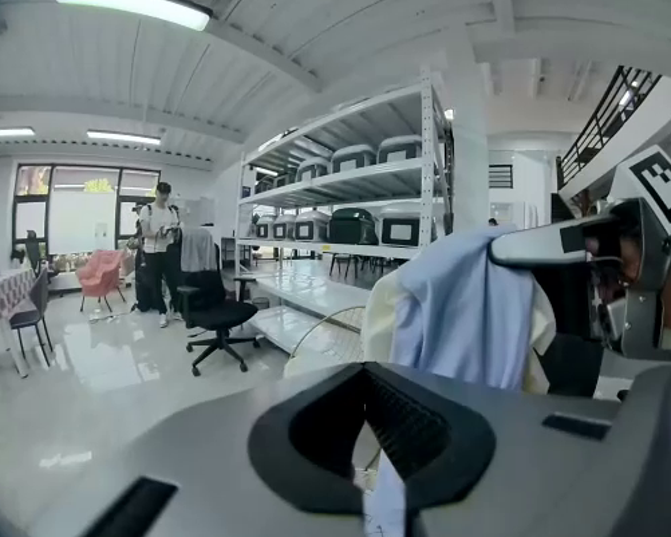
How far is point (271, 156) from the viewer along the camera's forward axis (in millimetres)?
1742

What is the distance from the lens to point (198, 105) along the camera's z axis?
2.061 m

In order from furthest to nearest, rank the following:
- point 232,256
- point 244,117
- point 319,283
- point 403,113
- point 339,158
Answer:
point 232,256 → point 244,117 → point 319,283 → point 339,158 → point 403,113

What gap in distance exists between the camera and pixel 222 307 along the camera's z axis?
1660 mm

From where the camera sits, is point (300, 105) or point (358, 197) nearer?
point (358, 197)

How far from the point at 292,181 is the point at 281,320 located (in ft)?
4.560

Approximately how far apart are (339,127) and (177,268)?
5.517 feet

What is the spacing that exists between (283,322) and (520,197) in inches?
250.90

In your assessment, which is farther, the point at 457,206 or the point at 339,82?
the point at 339,82

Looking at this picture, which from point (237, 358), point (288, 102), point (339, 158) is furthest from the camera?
point (288, 102)

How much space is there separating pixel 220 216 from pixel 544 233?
5.230m

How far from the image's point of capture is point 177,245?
1497mm

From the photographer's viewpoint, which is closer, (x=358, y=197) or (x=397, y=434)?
(x=397, y=434)

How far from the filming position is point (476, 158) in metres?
0.946

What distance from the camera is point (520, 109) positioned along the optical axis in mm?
3287

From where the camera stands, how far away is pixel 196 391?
3.812 ft

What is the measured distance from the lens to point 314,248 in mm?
1260

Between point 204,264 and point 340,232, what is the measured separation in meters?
1.298

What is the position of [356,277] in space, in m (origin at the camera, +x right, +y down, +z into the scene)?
(0.434, 0.195, 4.088)

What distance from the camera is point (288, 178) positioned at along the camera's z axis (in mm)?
1609

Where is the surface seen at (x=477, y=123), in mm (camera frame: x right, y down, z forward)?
(859, -905, 894)

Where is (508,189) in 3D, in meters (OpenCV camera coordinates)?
(4.779, -2.213, 4.199)

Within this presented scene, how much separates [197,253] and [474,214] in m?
2.147
